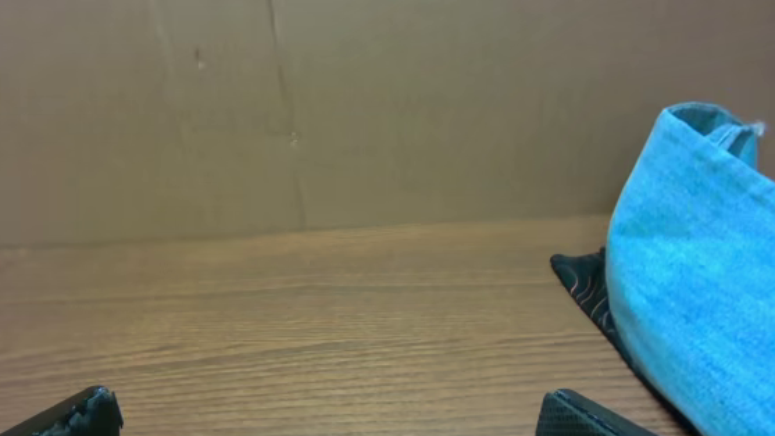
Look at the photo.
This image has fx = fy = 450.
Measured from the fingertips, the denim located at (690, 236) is 37.4 cm away.
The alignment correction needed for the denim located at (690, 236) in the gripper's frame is 27.6 cm right and 6.4 cm down.
